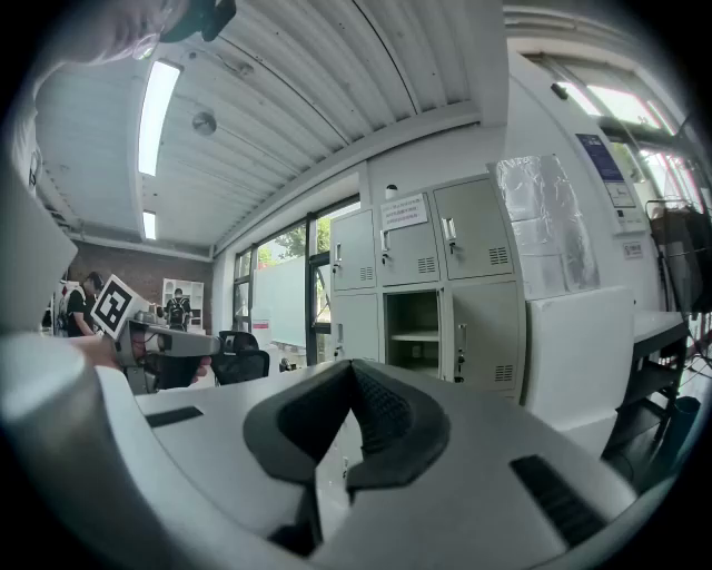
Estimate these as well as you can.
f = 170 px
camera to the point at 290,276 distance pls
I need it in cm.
240.6
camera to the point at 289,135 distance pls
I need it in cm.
128.6
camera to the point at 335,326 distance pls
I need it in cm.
91.4
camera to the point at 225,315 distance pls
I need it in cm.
323.3
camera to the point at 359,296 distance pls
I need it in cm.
85.1
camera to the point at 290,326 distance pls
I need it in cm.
231.0
